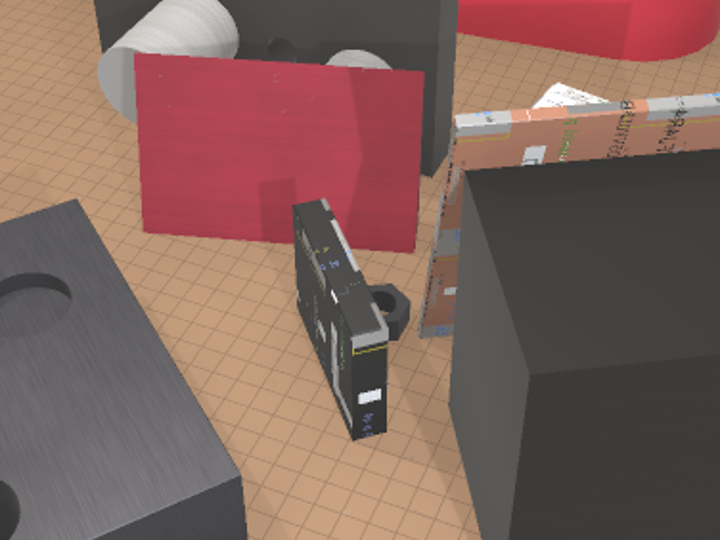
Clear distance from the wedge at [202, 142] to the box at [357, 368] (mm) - 40 millimeters
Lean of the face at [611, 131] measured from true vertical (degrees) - 17°
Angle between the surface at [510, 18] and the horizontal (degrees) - 90°
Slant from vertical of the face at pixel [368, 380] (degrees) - 0°
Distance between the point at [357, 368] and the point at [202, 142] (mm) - 169 millimeters
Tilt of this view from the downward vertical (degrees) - 47°
